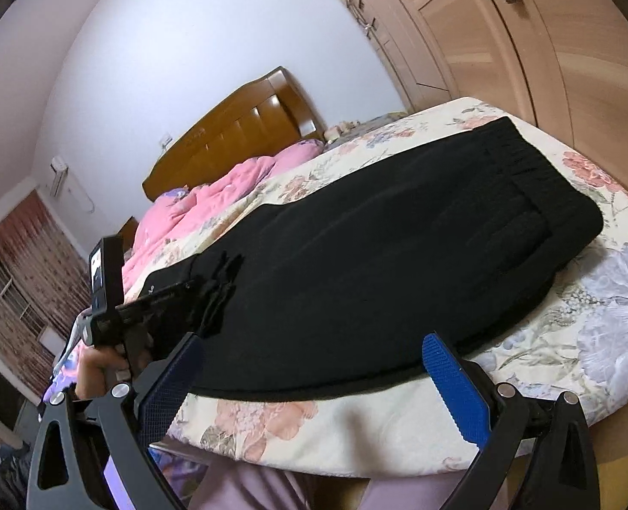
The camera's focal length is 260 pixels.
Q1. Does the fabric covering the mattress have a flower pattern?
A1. Yes, it does.

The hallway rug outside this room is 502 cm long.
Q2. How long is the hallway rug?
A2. The hallway rug is 502 cm long.

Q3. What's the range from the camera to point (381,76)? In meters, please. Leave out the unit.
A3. 1.48

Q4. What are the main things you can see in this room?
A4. Bed, black garment, floral sheet, pink bedding, headboard, cupboards, curtains, grippers

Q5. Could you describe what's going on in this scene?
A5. A black garment is spread out on a bed in a bedroom, with a gripper's jaws in the foreground. On the left, a hand holds another dark device that is gripping one end of the garment. Behind them are a wooden headboard, pink bedding, a pale wall and wooden cupboard doors.

